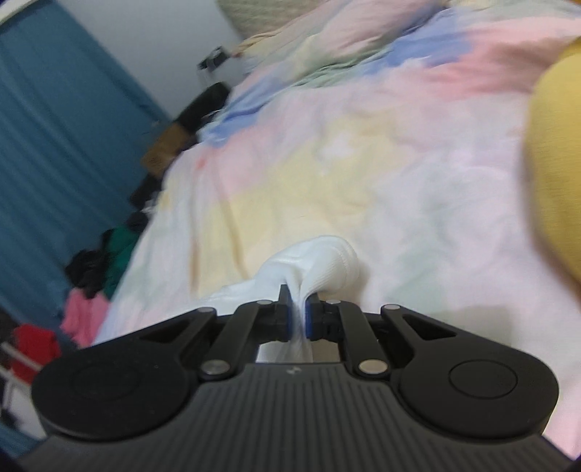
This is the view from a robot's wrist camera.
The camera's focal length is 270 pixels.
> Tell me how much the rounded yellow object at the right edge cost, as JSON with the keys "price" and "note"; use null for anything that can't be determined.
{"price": null, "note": "The photo doesn't show what the yellow object cost."}
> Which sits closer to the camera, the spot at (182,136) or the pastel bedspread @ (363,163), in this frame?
The pastel bedspread @ (363,163) is closer to the camera.
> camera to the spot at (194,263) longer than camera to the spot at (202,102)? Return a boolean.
False
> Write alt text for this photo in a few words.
Black gripper pinching cloth over pastel bedding
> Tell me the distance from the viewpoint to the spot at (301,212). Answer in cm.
Roughly 30.2 cm.
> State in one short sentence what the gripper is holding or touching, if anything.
The gripper is pinching a piece of white fabric.
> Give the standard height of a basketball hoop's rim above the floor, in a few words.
10 feet (about 3.05 metres)
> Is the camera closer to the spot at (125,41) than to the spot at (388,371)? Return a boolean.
False
